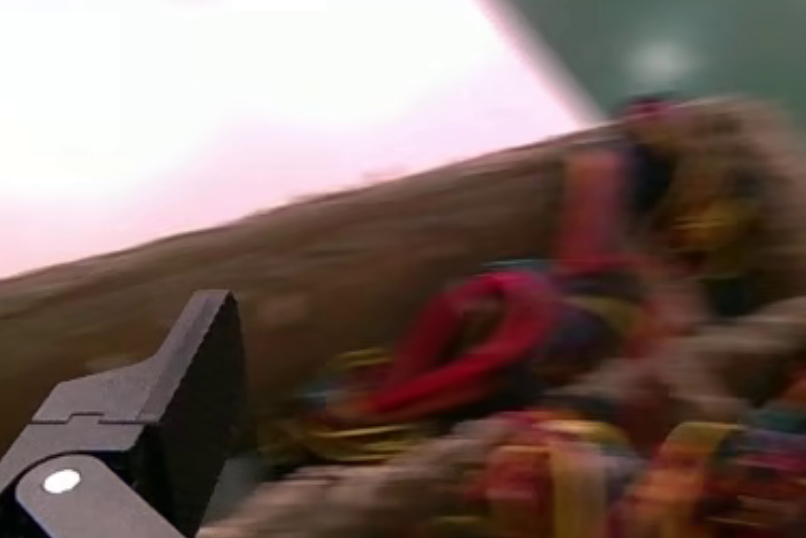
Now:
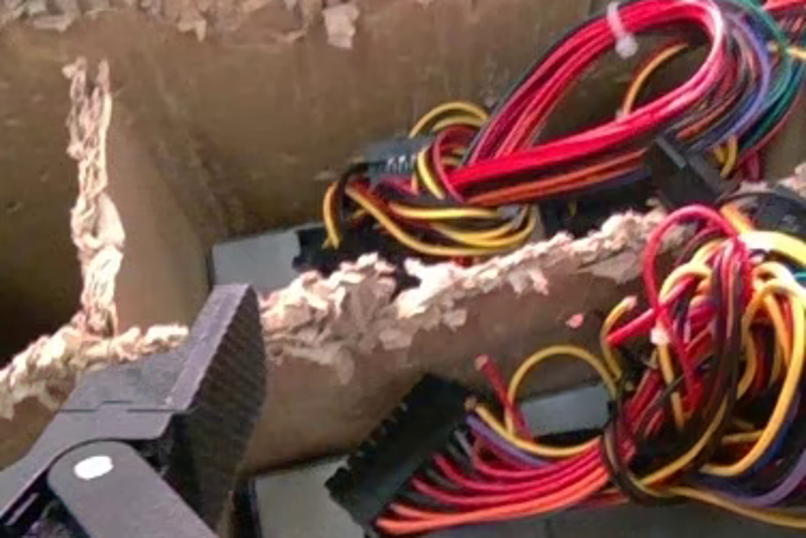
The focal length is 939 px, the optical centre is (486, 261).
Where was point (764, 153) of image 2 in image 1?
[576, 362]
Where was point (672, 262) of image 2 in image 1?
[514, 447]
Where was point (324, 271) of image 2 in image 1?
[276, 480]
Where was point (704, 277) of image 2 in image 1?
[533, 454]
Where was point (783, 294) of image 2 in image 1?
[582, 459]
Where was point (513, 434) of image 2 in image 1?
out of view
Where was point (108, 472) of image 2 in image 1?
on the gripper
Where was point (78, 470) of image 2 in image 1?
on the gripper
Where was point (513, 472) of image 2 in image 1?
out of view
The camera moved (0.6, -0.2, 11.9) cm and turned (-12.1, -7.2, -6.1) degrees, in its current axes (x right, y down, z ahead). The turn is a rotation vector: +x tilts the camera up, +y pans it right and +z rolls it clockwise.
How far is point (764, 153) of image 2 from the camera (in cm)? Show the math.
In image 1: (576, 362)
Lens distortion: small
With the camera's turn undone = (576, 362) rotated by (12.1, 7.2, 6.1) degrees = (696, 179)
Shift in x = 696 - 764 = -68 px
Pixels from centre = 696 - 486 = 210 px
Depth = (focal length * move right - pixels from centre * move ahead) / shift = (939 * 0.6 - 210 * 11.9) / (-68) = (563.4 - 2499) / (-68) = -1935.6 / (-68) = 28.5 cm
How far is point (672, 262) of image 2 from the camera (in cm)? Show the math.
In image 1: (514, 447)
Lens distortion: small
With the camera's turn undone = (514, 447) rotated by (12.1, 7.2, 6.1) degrees = (622, 255)
Shift in x = 622 - 672 = -50 px
Pixels from centre = 622 - 486 = 136 px
Depth = (focal length * move right - pixels from centre * move ahead) / shift = (939 * 0.6 - 136 * 11.9) / (-50) = (563.4 - 1618.4) / (-50) = -1055 / (-50) = 21.1 cm
